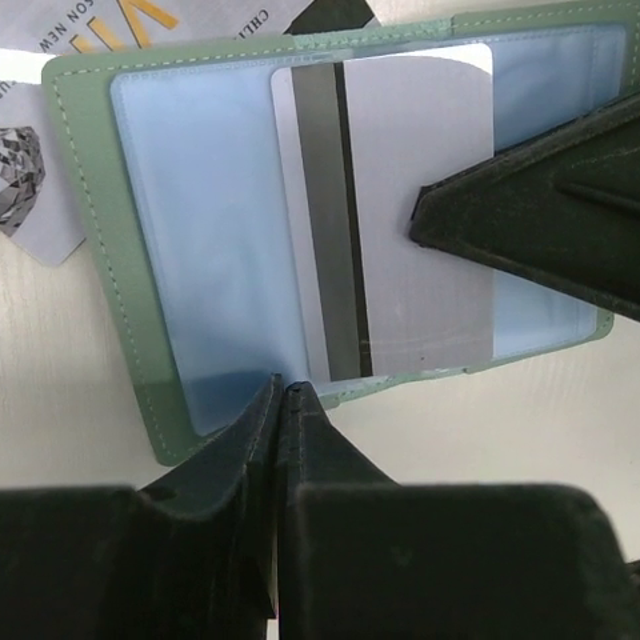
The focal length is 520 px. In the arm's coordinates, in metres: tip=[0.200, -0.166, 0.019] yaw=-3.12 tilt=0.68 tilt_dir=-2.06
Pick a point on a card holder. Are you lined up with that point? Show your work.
Card holder: pixel (215, 267)
Going straight down, the gripper lands at: (289, 392)
Offset right in the image: about -0.018 m
Offset up in the image: about 0.037 m
Image right, in the arm's axes = (cos(yaw), sin(yaw)) = (cos(-3.12), sin(-3.12)) = (-1.000, -0.022)
Image up, in the arm's axes = (-sin(yaw), cos(yaw)) = (0.022, -1.000)
Move = offset right * image right + offset up * image up = -0.018 * (-1.000, -0.022) + 0.037 * (0.022, -1.000) = (0.019, -0.037) m
New position = tip + move = (0.200, -0.166) + (0.019, -0.037) = (0.219, -0.203) m
Length of the move = sqrt(0.019^2 + (-0.037)^2) = 0.042 m
Lined up (within 0.02 m)? 0.042 >= 0.02, so no
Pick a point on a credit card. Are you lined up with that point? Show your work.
Credit card: pixel (402, 134)
Going straight down, the gripper lands at: (289, 392)
Offset right in the image: about 0.031 m
Offset up in the image: about 0.069 m
Image right, in the arm's axes = (cos(yaw), sin(yaw)) = (cos(-3.12), sin(-3.12)) = (-1.000, -0.022)
Image up, in the arm's axes = (-sin(yaw), cos(yaw)) = (0.022, -1.000)
Move = offset right * image right + offset up * image up = 0.031 * (-1.000, -0.022) + 0.069 * (0.022, -1.000) = (-0.029, -0.070) m
New position = tip + move = (0.200, -0.166) + (-0.029, -0.070) = (0.171, -0.236) m
Length of the move = sqrt((-0.029)^2 + (-0.070)^2) = 0.076 m
Lined up (within 0.02 m)? 0.076 >= 0.02, so no
